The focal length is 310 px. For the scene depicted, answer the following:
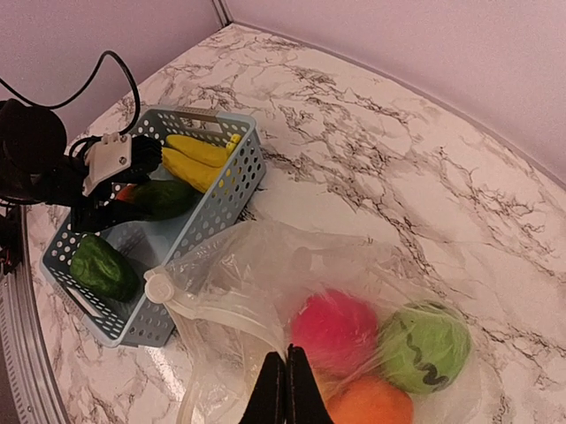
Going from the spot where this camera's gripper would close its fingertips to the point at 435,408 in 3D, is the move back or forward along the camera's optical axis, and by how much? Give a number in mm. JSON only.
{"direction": "forward", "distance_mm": 118}

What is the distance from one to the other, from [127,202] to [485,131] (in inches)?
18.91

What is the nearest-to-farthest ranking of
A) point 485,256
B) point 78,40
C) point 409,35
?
point 485,256 → point 409,35 → point 78,40

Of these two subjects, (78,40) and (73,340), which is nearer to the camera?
(73,340)

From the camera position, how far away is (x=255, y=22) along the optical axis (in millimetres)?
680

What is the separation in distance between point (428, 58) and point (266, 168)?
0.297 metres

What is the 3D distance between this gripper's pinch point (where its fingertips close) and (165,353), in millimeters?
277

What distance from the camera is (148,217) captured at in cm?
36.3

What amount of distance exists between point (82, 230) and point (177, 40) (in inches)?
25.94

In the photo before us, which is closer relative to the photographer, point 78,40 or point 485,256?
point 485,256

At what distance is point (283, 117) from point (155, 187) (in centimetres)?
21.8

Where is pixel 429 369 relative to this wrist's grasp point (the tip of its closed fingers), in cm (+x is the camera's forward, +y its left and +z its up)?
(12.7, -13.5, -9.0)

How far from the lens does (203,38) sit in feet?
2.556

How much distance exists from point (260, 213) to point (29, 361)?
461mm

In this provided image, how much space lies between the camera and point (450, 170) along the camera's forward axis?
0.336m

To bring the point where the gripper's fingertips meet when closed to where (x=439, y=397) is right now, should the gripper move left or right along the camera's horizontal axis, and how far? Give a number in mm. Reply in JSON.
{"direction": "right", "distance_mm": 150}

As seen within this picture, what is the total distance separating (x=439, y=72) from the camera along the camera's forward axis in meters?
0.381

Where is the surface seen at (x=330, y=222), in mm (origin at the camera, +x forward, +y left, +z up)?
(346, -63, -14)

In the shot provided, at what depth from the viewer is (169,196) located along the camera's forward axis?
0.372 meters

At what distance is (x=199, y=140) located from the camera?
0.423 m

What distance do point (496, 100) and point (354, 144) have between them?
22.0 centimetres

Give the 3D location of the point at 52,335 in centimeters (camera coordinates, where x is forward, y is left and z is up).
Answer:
(36.0, 34.9, -19.7)

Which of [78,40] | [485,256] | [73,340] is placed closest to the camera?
[485,256]

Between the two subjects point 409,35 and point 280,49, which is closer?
point 409,35

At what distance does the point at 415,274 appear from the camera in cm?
28.9

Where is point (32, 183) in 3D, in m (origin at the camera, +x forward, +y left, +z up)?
(0.211, 0.217, 0.023)

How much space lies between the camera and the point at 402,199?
1.101ft
